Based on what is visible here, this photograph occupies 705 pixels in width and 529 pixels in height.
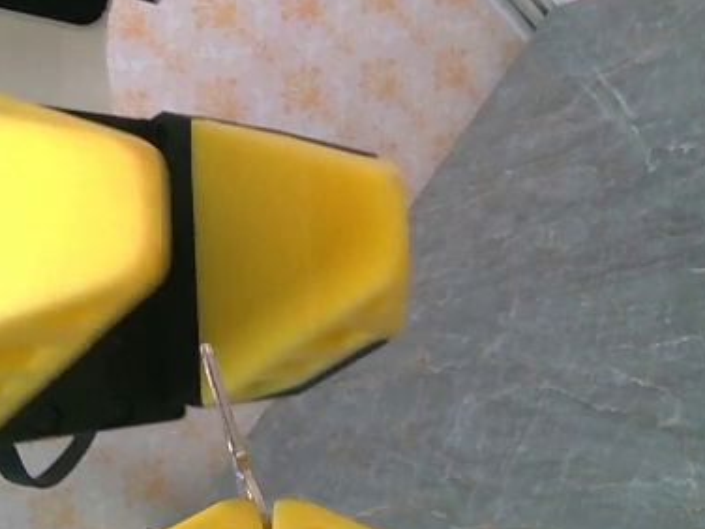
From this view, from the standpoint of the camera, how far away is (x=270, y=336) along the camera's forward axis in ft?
0.41

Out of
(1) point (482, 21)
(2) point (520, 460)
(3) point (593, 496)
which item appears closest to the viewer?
(3) point (593, 496)

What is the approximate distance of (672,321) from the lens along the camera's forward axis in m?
0.45

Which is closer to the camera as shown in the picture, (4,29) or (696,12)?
(4,29)

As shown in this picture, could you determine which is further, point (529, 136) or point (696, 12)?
point (529, 136)

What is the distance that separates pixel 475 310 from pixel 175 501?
39.6 centimetres

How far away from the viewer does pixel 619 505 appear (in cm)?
39.8

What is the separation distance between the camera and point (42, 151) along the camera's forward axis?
76mm

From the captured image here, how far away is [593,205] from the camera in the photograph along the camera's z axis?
56.9cm

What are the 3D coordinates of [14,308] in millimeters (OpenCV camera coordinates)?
(-35, 5, 74)

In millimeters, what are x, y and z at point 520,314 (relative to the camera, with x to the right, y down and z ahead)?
(121, 36, 552)

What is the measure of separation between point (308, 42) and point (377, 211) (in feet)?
2.32

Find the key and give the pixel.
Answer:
(225, 413)

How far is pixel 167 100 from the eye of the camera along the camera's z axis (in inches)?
28.06

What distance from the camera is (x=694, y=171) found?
0.52 metres

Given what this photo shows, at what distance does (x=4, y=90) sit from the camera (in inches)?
5.94

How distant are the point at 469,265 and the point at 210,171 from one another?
517 mm

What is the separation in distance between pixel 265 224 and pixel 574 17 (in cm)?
74.7
